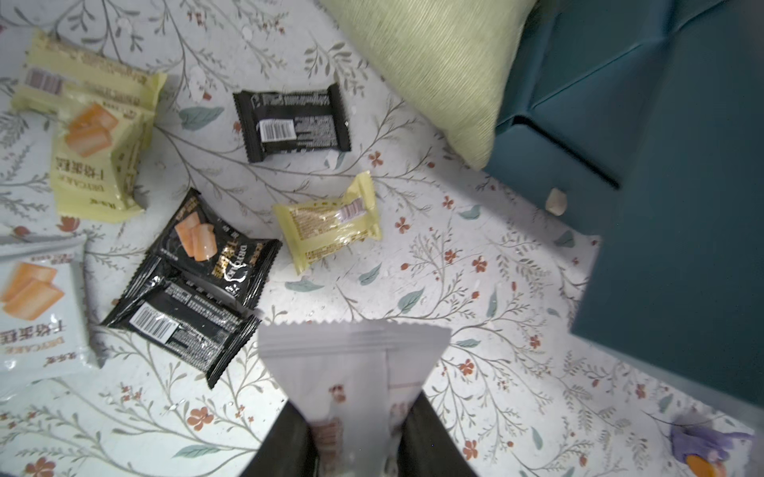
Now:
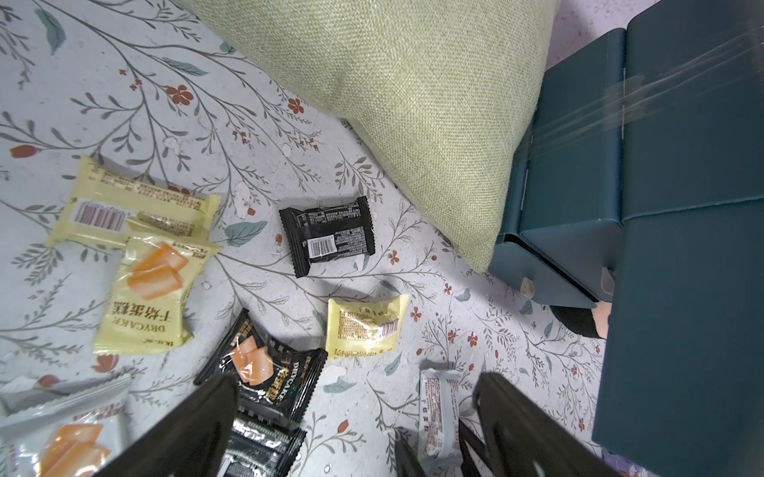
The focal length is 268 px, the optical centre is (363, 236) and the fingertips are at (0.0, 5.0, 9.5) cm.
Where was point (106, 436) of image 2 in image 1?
[60, 280]
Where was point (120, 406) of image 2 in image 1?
[74, 258]
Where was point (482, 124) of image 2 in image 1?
out of view
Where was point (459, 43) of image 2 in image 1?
out of view
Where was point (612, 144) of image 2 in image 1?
out of view
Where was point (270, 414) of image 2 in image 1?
[221, 294]
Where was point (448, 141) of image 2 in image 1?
out of view
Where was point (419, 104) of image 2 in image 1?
out of view
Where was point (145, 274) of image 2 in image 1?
[80, 132]
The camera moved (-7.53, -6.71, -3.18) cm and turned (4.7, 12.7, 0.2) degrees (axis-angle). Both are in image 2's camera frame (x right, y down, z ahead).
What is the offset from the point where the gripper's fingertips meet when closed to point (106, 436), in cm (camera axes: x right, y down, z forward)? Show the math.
Same point in image 1: (60, 280)
Lens distortion: small
Without the rotation = (60, 280) rotated by (-4.7, -12.7, -0.2) degrees = (-135, 326)
Disparity in x = -135 − 106 = -241 px
Pixels from centre = -135 − 363 = -498 px
Depth = (focal length × move right − pixels from centre × move ahead) / disparity = (268 × (-7.53) − (-498) × (-3.18)) / (-241) = (-2018.04 − 1583.64) / (-241) = -3601.68 / (-241) = 14.9 cm
Right of the camera ≈ -14.3 cm
Down from the camera ≈ 10.5 cm
From the fingertips = (right, down, depth) − fingertips = (-14.3, 10.5, 14.9) − (0.0, 5.0, 9.5) = (-14.3, 5.5, 5.4) cm
Between the fingers? no
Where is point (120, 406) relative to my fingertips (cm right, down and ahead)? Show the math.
Same point in image 1: (74, 258)
Lens distortion: small
Without the rotation = (74, 258) rotated by (-4.7, -12.7, -0.2) degrees = (-104, 294)
Disparity in x = -104 − 120 = -224 px
Pixels from centre = -104 − 363 = -467 px
Depth = (focal length × move right − pixels from centre × move ahead) / disparity = (268 × (-7.53) − (-467) × (-3.18)) / (-224) = (-2018.04 − 1485.06) / (-224) = -3503.1 / (-224) = 15.6 cm
Right of the camera ≈ -14.1 cm
Down from the camera ≈ 9.3 cm
From the fingertips = (right, down, depth) − fingertips = (-14.1, 9.3, 15.6) − (0.0, 5.0, 9.5) = (-14.1, 4.3, 6.1) cm
Between the fingers? no
